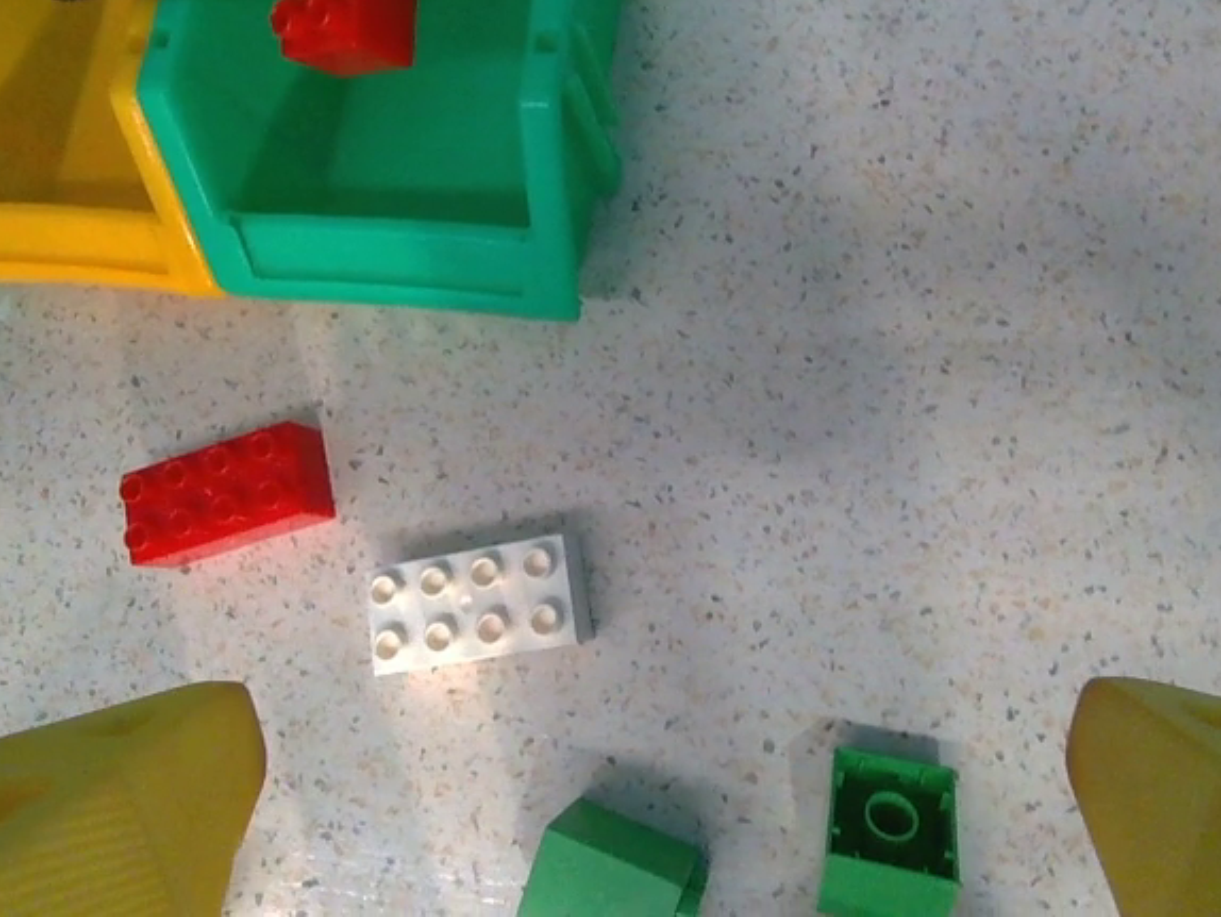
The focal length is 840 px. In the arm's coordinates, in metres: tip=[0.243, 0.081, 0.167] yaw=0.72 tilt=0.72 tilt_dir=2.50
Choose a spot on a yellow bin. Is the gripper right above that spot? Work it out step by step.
Yellow bin: at (62, 149)
Where the gripper would land: (758, 661)
Gap right in the picture ≈ -0.268 m
Gap up in the picture ≈ 0.195 m
Picture right, in the arm's axes = (cos(yaw), sin(yaw)) = (cos(0.72), sin(0.72)) = (0.752, 0.659)
Picture up, in the arm's axes = (-sin(yaw), cos(yaw)) = (-0.659, 0.752)
Move = gap right × picture right + gap up × picture up = -0.268 × (0.752, 0.659) + 0.195 × (-0.659, 0.752) = (-0.330, -0.030) m
Goal = tip + move = (0.243, 0.081) + (-0.330, -0.030) = (-0.087, 0.051) m
Distance to move = √((-0.330)² + (-0.030)²) = 0.331 m
Lined up (within 0.02 m)? 0.331 ≥ 0.02, so no
